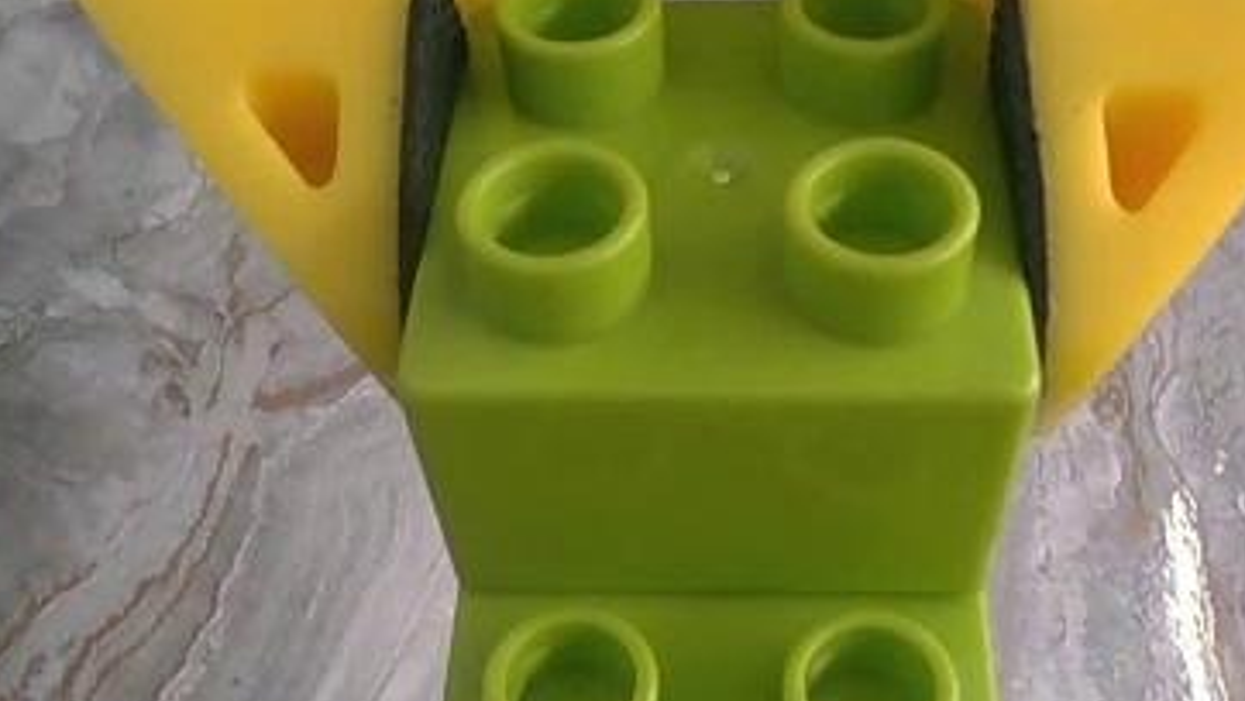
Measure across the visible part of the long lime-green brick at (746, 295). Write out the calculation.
True size ≈ 3.1 cm
Edges: (414, 295), (1026, 295)
Apparent size = 1026 − 414 = 612 px
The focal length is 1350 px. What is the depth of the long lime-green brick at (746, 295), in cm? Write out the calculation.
Depth = focal length × true size ÷ apparent size = 1350 × 3.1 ÷ 612 = 6.8 cm
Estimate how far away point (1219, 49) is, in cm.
6.8
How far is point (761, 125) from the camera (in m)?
0.075
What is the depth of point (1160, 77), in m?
0.068
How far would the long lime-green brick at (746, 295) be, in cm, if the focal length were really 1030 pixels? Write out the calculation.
Depth = focal length × true size ÷ apparent size = 1030 × 3.1 ÷ 612 = 5.2 cm
